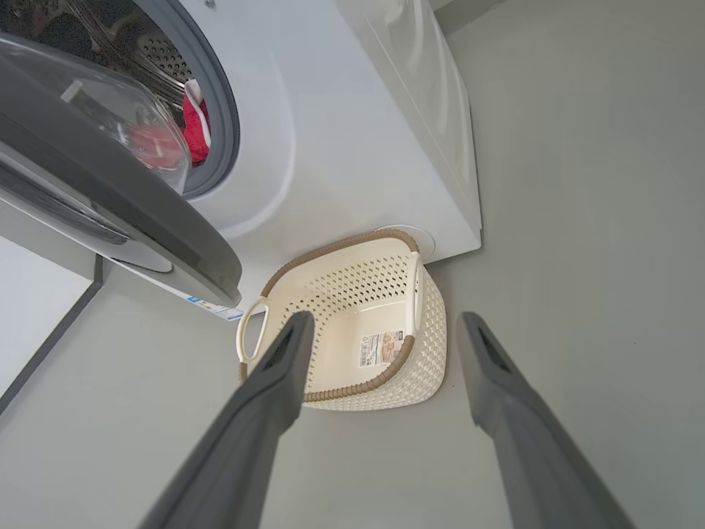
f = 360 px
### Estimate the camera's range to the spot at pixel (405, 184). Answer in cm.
I'd say 47.4 centimeters.

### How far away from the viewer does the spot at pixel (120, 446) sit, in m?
It's roughly 0.910 meters from the lens.

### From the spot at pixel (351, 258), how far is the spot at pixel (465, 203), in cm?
Around 19.7 centimeters, point to point.

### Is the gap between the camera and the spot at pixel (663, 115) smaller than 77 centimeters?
yes

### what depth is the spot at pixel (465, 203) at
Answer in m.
I'd estimate 0.543 meters.

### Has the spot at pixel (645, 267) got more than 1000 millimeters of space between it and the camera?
no

